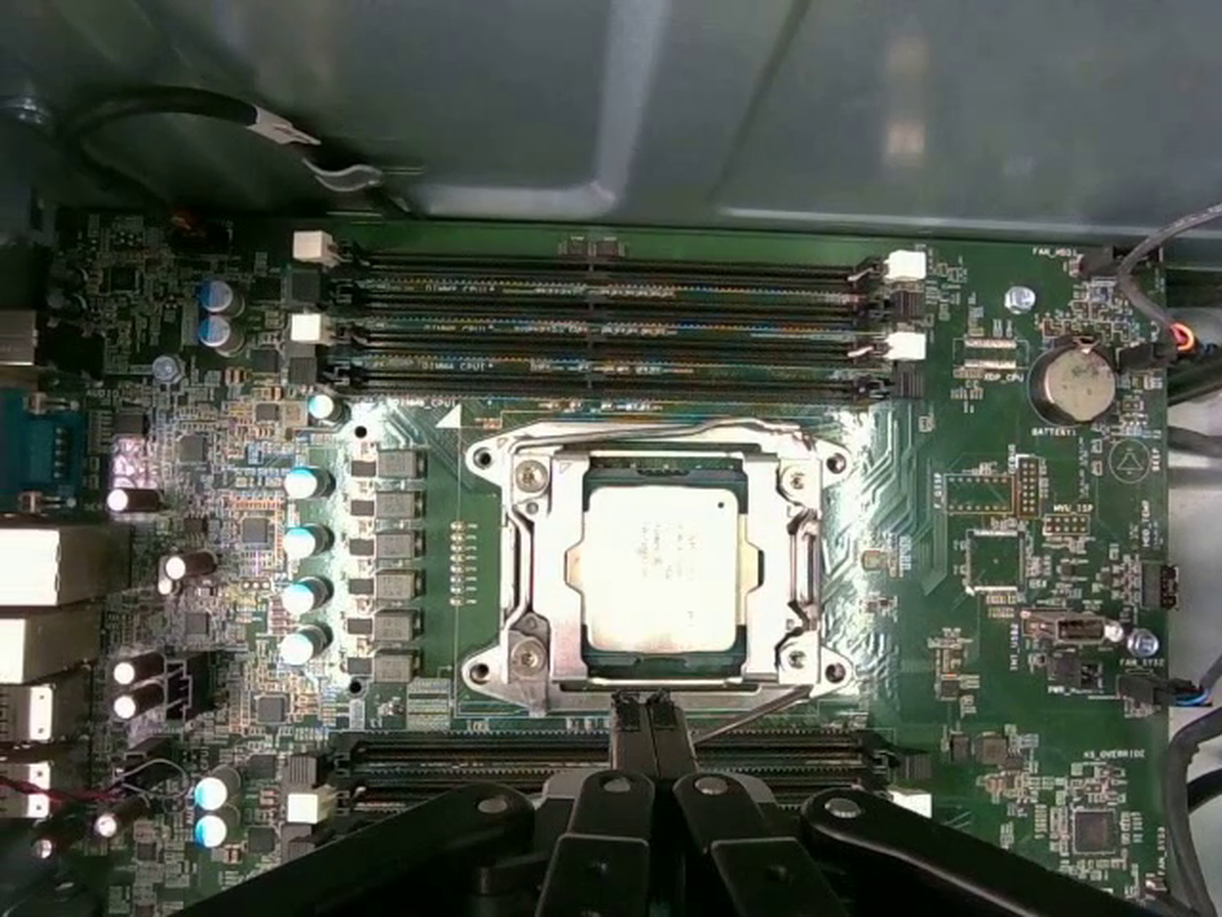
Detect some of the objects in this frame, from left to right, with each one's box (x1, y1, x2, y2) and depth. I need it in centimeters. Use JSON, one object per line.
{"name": "green computer motherboard", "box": [59, 216, 1174, 915], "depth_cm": 19.3}
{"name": "silver cylindrical capacitor", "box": [94, 795, 151, 841], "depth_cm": 18.4}
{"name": "silver cylindrical capacitor", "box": [105, 487, 162, 514], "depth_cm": 18.6}
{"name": "silver cylindrical capacitor", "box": [111, 651, 166, 688], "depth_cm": 18.8}
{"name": "silver cylindrical capacitor", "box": [113, 682, 166, 720], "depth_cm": 18.4}
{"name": "silver cylindrical capacitor", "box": [162, 550, 218, 581], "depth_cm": 19.1}
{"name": "silver cylindrical capacitor", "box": [193, 766, 242, 812], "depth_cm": 18.9}
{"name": "silver cylindrical capacitor", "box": [193, 806, 241, 848], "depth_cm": 18.9}
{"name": "silver cylindrical capacitor", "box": [197, 279, 244, 317], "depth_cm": 19.2}
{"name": "silver cylindrical capacitor", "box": [199, 315, 244, 355], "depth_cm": 19.2}
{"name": "silver cylindrical capacitor", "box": [281, 625, 330, 667], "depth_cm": 19.1}
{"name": "silver cylindrical capacitor", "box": [281, 577, 332, 615], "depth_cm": 19.2}
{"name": "silver cylindrical capacitor", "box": [283, 523, 334, 560], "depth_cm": 19.2}
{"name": "silver cylindrical capacitor", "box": [283, 466, 334, 501], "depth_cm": 19.2}
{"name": "silver cylindrical capacitor", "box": [307, 394, 349, 426], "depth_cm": 19.3}
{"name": "metal CPU socket bracket", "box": [462, 418, 855, 714], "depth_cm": 19.7}
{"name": "black cable", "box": [1117, 203, 1222, 332], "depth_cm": 19.9}
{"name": "black cable", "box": [1163, 709, 1222, 917], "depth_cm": 19.7}
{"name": "black cable", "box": [1167, 426, 1222, 458], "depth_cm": 22.7}

